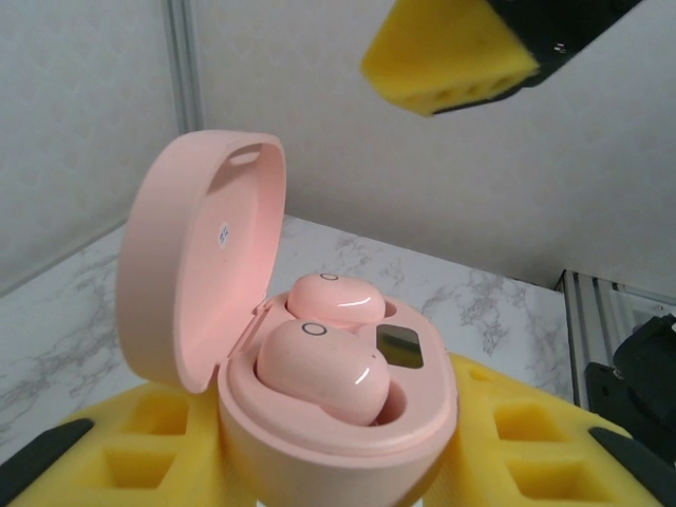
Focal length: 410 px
How long is it, the peach-pink earbud at (320, 364)?
2.0 cm

What's the distance to the peach-pink earbud at (320, 364) from the camera position?
5.8 cm

Tell me the distance between the peach-pink earbud at (320, 364) and the peach-pink charging case at (195, 316).
2.4 cm

Can you tell how far the peach-pink charging case at (195, 316) is from the camera?
6.8 cm

